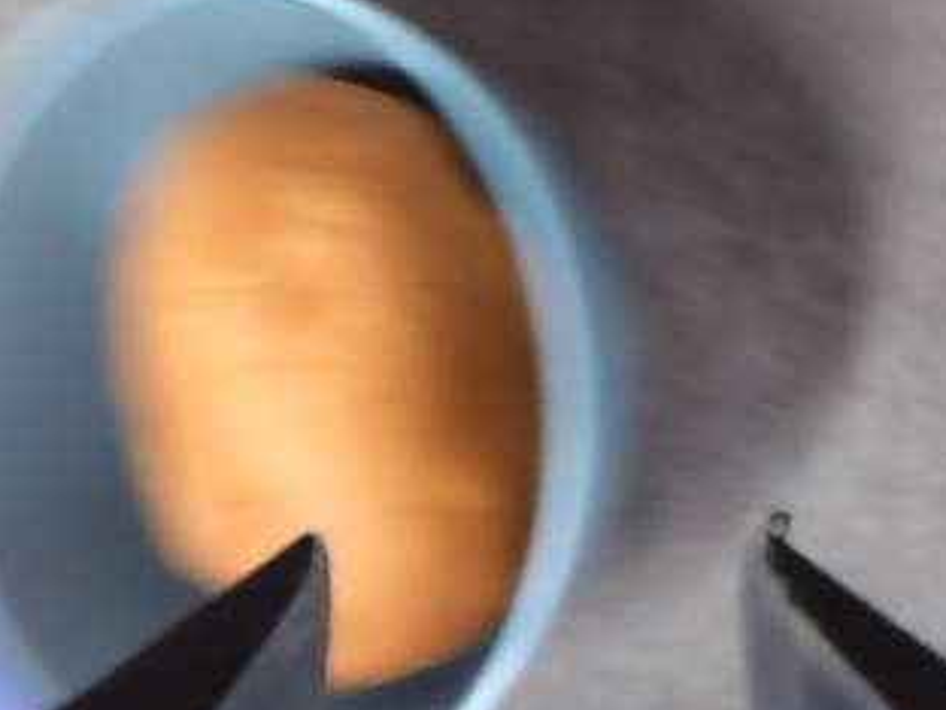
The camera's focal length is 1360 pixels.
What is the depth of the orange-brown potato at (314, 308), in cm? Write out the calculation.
Actual size ≈ 8.5 cm
Edge pixels: (274, 89), (383, 679)
Size in pixels = √((383 - 274)² + (679 - 89)²) = 600 px
Depth = focal length · actual size / size in pixels = 1360 · 8.5 / 600 = 19.3 cm
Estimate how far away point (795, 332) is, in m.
0.208
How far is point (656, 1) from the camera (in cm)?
21.5
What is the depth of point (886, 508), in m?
0.203
